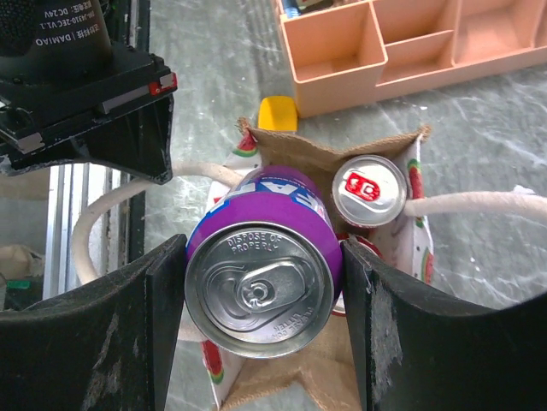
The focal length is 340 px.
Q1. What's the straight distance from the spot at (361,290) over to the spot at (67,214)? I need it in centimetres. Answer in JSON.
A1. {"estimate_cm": 39.5}

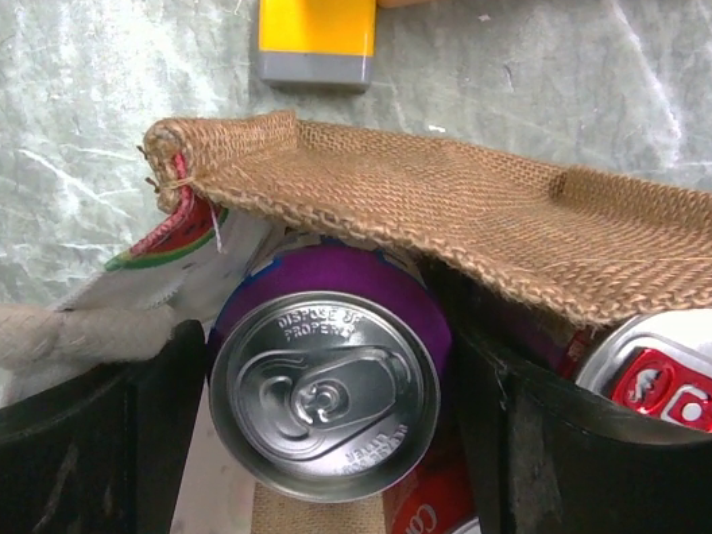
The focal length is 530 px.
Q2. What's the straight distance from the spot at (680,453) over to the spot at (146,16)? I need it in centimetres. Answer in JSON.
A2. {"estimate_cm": 23.2}

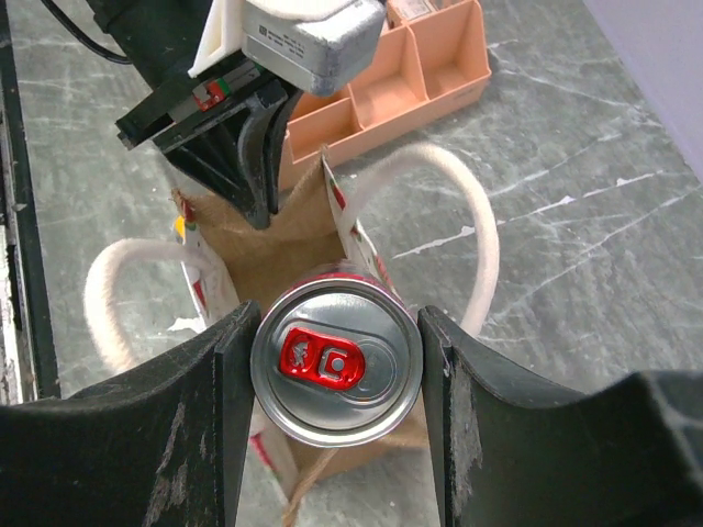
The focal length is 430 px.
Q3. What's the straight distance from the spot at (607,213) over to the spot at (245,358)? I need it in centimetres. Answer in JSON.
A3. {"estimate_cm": 47.5}

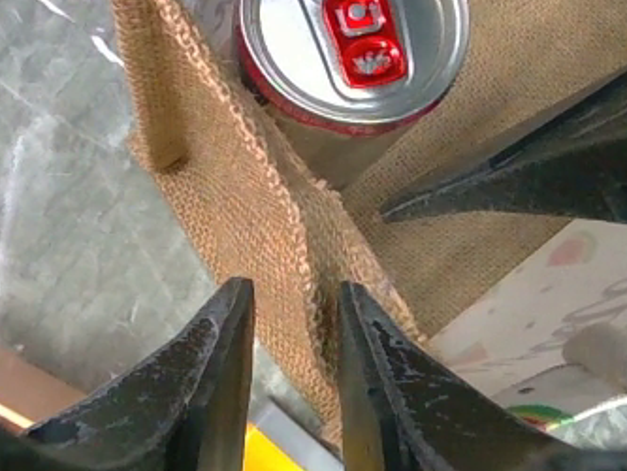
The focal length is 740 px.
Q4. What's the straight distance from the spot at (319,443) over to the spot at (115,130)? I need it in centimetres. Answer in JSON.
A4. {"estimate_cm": 13.9}

